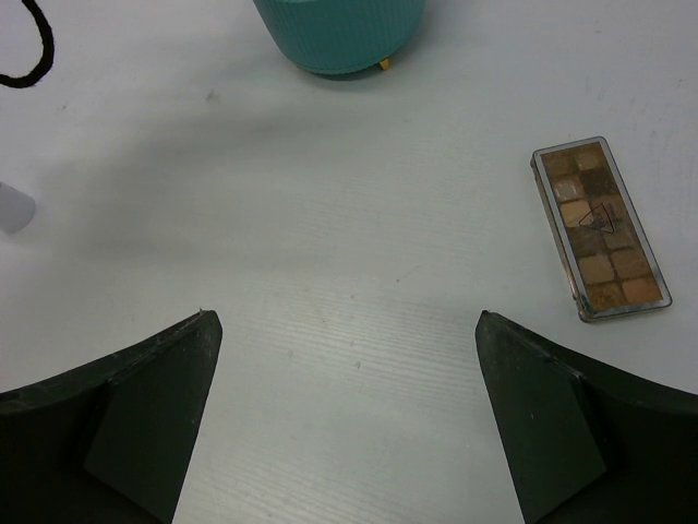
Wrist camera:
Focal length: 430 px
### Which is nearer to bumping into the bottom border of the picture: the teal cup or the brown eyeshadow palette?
the brown eyeshadow palette

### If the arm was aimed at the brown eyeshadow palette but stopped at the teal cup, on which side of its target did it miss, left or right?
left

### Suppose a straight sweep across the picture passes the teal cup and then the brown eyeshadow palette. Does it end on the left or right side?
right

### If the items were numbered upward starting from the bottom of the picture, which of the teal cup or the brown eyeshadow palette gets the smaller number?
the brown eyeshadow palette

